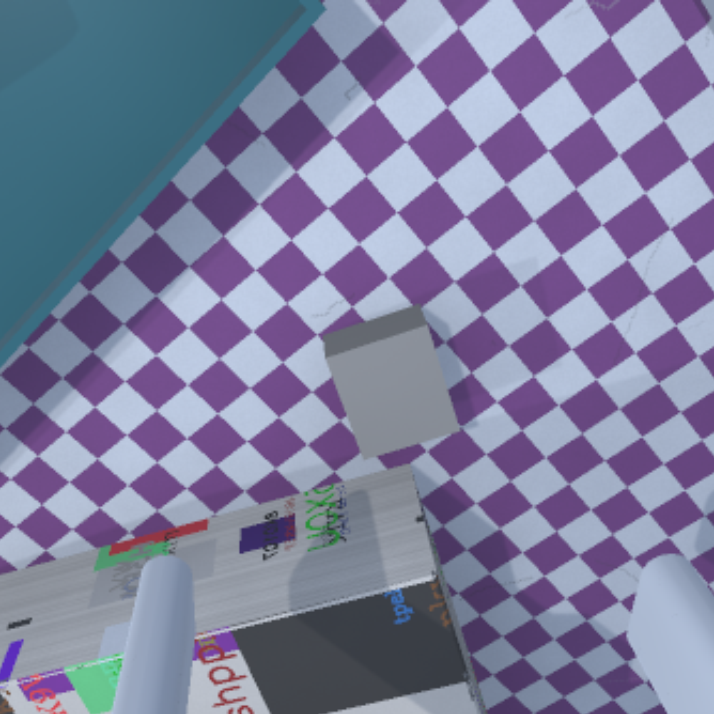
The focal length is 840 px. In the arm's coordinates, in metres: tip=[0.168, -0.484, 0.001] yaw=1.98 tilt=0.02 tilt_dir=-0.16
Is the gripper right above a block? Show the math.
Block: pixel (390, 381)
Where the gripper would land: (375, 414)
Gap right in the picture: about 0.003 m
Gap up in the picture: about 0.010 m
Picture right, in the arm's axes = (cos(yaw), sin(yaw)) = (cos(1.98), sin(1.98)) = (-0.398, 0.917)
Picture up, in the arm's axes = (-sin(yaw), cos(yaw)) = (-0.917, -0.398)
Move = gap right * picture right + gap up * picture up = 0.003 * (-0.398, 0.917) + 0.010 * (-0.917, -0.398) = (-0.010, -0.001) m
Goal = tip + move = (0.168, -0.484) + (-0.010, -0.001) = (0.158, -0.485) m
Length of the move = sqrt((-0.010)^2 + (-0.001)^2) = 0.010 m
Lined up (within 0.02 m)? 0.010 < 0.02, so yes
